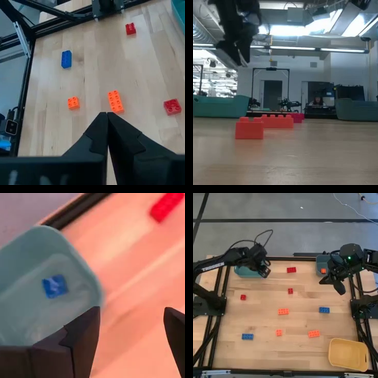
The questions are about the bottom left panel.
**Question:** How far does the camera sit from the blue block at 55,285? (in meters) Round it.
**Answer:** 0.27 meters

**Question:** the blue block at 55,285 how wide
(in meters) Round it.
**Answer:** 0.04 meters

